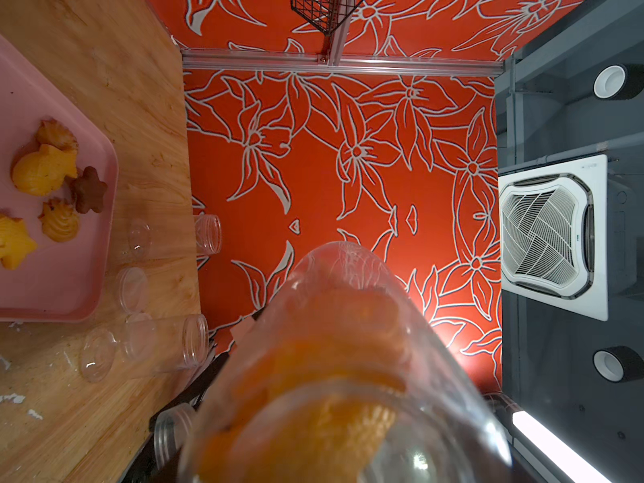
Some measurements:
* **pixel [604, 265] depth value:** 1.451 m
* **pixel [279, 120] camera range:** 0.783 m
* **closest between pixel [446, 23] and pixel [132, 27]:** pixel [132, 27]
* **point-to-point distance pixel [132, 27]–pixel [279, 120]:** 0.371 m
* **sensor-to-pixel [450, 63] distance:** 0.798 m
* **pixel [634, 377] distance to camera:** 1.330 m
* **measured depth of pixel [353, 149]:** 0.804 m
